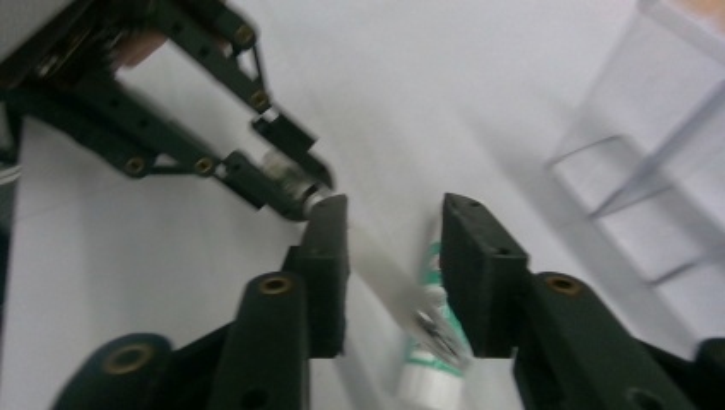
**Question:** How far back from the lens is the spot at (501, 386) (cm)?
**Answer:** Around 16 cm.

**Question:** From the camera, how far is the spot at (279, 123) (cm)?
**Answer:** The depth is 15 cm.

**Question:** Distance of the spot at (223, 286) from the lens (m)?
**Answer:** About 0.20 m.

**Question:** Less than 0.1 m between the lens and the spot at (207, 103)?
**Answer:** No.

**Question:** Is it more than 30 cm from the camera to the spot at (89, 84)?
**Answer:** No.

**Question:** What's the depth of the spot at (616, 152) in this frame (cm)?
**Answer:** The depth is 22 cm.

